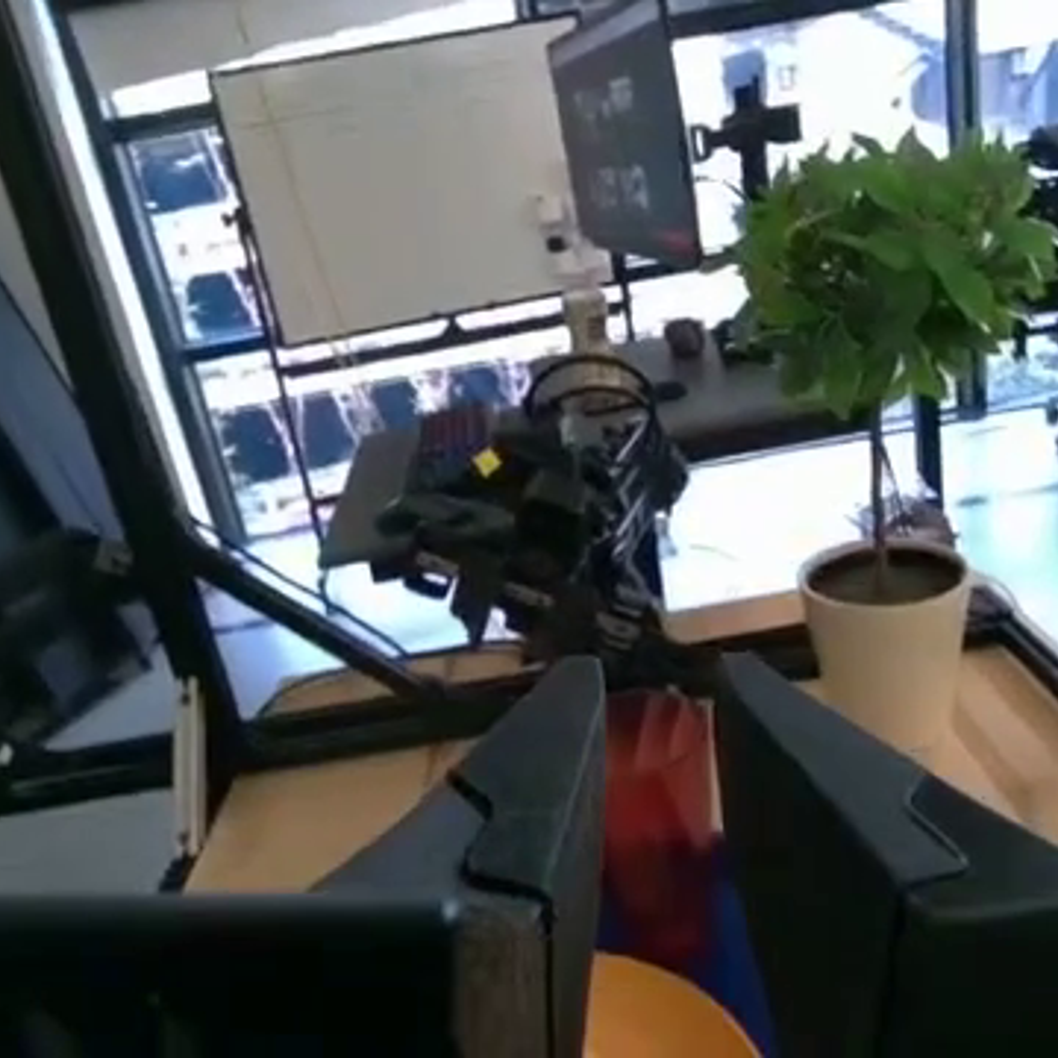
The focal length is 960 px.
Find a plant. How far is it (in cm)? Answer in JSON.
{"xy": [889, 280], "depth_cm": 58.3}
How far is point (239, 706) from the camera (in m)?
0.873
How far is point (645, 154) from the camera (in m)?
1.255
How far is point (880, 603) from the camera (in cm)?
76.2
